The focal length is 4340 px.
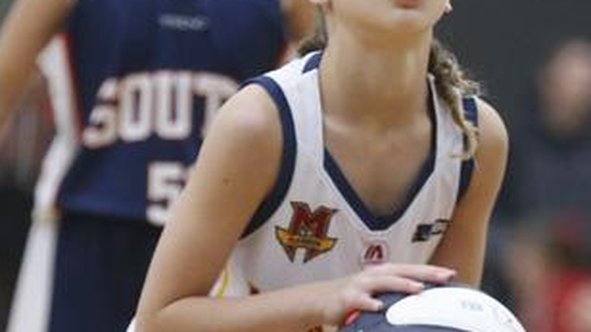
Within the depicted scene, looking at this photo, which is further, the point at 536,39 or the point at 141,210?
the point at 536,39

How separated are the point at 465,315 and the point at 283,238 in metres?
0.66

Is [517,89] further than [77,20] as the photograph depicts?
Yes

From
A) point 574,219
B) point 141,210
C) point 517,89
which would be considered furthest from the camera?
point 517,89

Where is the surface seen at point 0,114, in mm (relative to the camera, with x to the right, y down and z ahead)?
(-612, -108, 9028)

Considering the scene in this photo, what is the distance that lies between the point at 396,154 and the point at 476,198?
0.80 ft

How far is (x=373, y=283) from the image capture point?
6.46m

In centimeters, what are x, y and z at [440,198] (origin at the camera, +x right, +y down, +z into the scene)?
(24, 5, 725)

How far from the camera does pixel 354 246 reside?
23.5 feet

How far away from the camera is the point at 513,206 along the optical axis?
1824 cm

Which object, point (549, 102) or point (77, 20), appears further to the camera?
point (549, 102)

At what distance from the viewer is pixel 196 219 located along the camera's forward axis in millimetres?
6886

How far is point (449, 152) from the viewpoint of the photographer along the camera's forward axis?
23.7ft

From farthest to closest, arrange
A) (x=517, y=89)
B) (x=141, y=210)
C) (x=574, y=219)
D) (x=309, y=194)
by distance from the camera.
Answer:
1. (x=517, y=89)
2. (x=574, y=219)
3. (x=141, y=210)
4. (x=309, y=194)

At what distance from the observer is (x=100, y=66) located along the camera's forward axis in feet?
29.2

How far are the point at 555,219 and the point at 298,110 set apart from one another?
10833 mm

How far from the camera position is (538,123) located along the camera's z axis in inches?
715

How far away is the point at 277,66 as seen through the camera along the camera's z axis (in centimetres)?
903

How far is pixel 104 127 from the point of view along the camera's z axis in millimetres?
8875

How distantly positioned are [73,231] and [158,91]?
1.19 feet

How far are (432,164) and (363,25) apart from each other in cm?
36

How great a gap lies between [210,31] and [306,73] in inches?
70.1

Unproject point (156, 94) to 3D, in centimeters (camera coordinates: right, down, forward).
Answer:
(-28, -15, 887)
